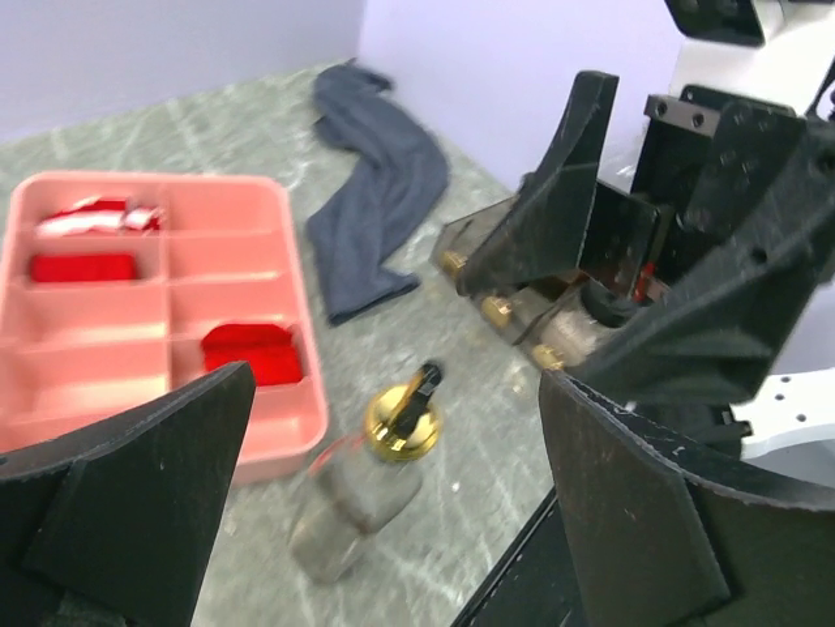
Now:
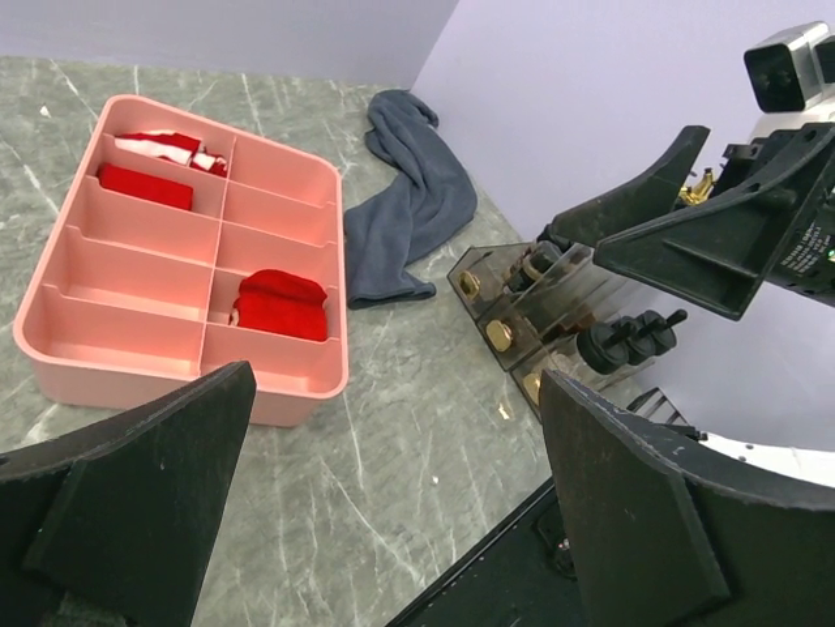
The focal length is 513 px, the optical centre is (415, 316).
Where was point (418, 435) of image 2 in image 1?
hidden
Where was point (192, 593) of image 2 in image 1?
on the gripper
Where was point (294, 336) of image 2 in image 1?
[266, 386]
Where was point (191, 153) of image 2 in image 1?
[121, 215]
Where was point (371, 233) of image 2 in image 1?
[337, 237]
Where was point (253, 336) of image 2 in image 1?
hidden
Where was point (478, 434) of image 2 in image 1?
[493, 423]
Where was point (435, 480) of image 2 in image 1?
[455, 486]
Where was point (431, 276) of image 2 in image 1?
[413, 263]
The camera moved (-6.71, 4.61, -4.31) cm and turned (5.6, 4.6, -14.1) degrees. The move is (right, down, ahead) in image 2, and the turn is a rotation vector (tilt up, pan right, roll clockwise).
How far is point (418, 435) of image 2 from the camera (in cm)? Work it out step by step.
Match in image 1: hidden, so can't triangulate
Depth by eye ≈ 53.8 cm
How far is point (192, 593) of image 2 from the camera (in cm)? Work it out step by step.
Match in image 1: it moves with the camera, so can't triangulate
Depth by eye ≈ 11.1 cm
